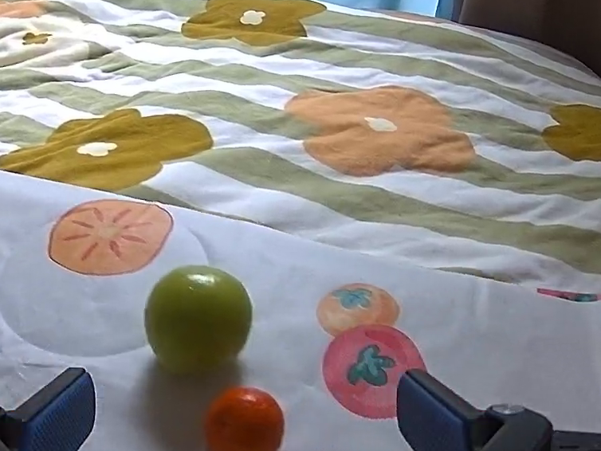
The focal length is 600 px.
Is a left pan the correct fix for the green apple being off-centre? yes
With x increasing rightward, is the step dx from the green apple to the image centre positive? yes
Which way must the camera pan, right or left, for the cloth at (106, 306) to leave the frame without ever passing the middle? right
